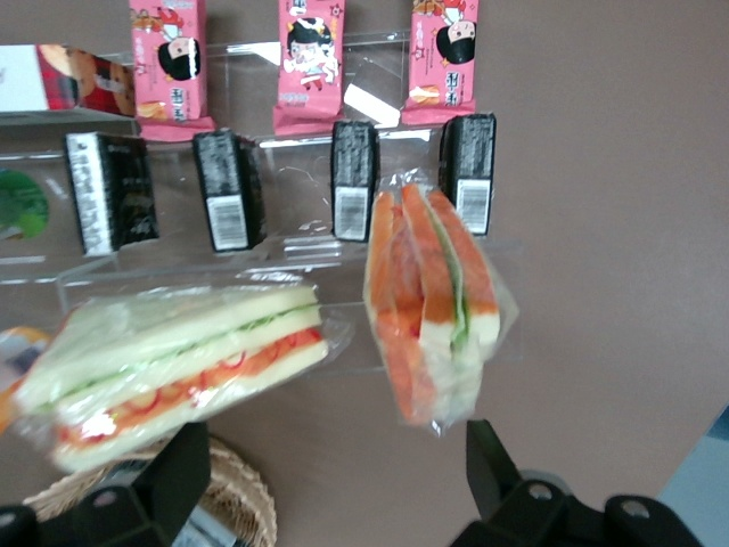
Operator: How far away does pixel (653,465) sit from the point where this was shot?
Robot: Somewhere near 47.5 cm.
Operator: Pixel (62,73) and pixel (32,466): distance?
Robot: approx 40.9 cm
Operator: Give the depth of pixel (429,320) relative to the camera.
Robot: I'd say 16.8 cm.
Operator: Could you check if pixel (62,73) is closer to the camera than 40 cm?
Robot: yes
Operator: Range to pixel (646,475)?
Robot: Roughly 47.7 cm from the viewpoint.
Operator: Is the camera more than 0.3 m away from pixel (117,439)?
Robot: no
